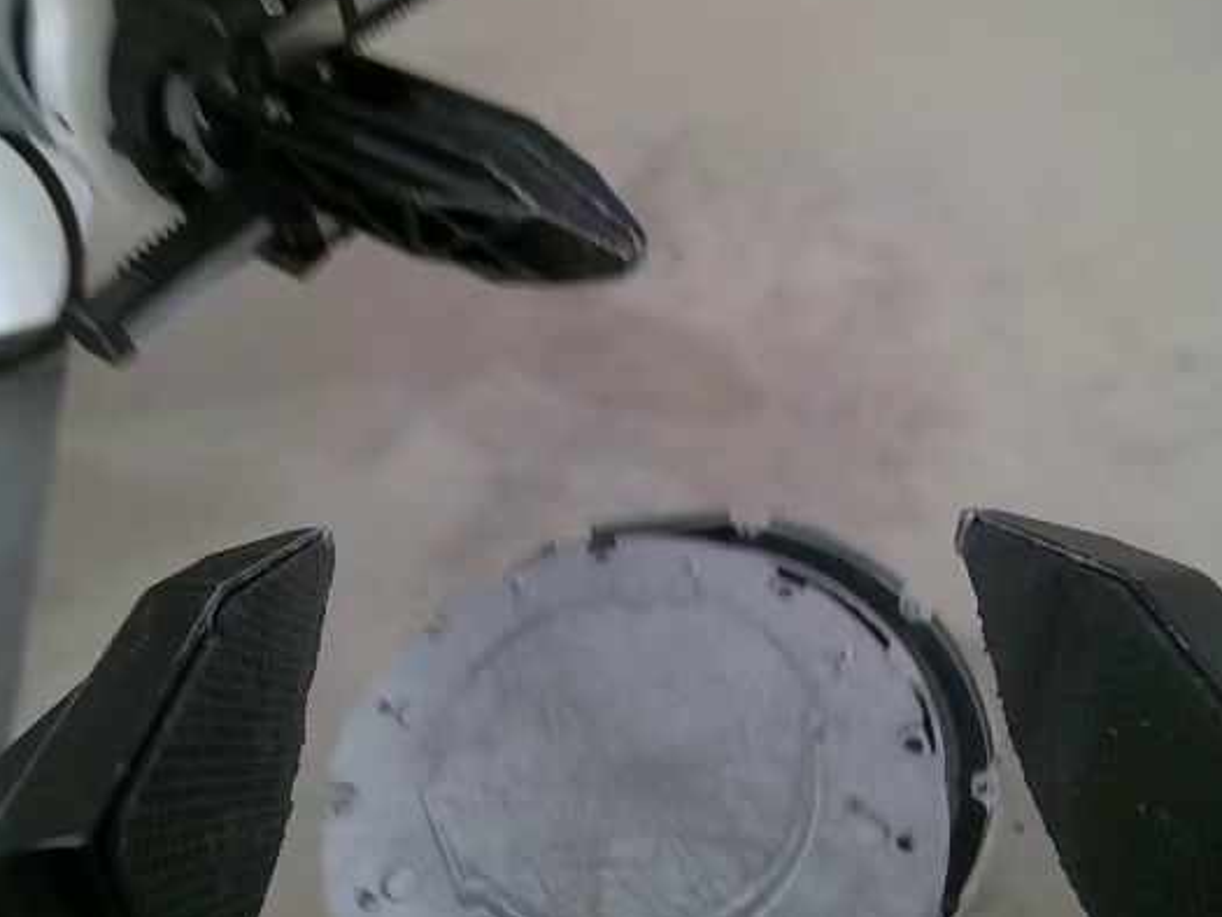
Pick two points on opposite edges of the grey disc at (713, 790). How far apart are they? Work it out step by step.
Actual size ≈ 9.0 cm
Edges: (334, 790), (946, 790)
Size in pixels = 946 - 334 = 612 px
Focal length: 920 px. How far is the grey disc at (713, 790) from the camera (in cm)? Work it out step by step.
Depth = focal length × actual size / size in pixels = 920 × 9.0 / 612 = 13.5 cm
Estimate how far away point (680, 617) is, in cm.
14.7
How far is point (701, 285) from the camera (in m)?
0.267
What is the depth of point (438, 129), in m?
0.154
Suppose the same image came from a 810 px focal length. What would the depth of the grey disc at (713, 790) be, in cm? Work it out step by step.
Depth = focal length × actual size / size in pixels = 810 × 9.0 / 612 = 11.9 cm
